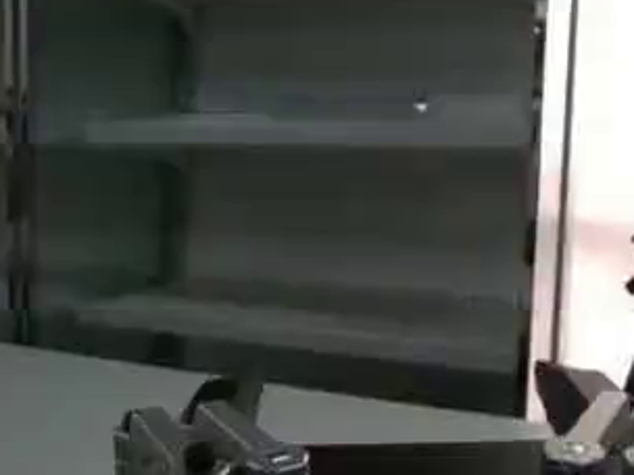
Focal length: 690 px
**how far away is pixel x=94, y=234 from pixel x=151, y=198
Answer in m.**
0.19 m

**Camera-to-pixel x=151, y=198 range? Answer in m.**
1.68 m

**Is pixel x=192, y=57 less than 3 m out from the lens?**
yep

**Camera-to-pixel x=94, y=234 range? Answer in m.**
1.52 m

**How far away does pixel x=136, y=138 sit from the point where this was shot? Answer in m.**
1.37 m

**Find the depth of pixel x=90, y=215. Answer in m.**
1.51 m

